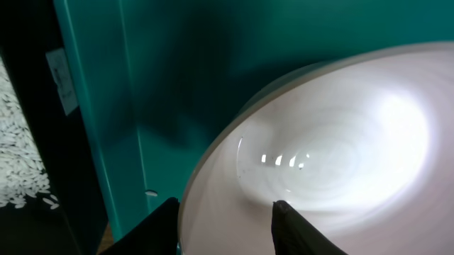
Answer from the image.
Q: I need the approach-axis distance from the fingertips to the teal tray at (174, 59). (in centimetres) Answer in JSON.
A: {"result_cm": 3}
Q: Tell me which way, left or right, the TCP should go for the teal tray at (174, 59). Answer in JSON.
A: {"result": "left"}
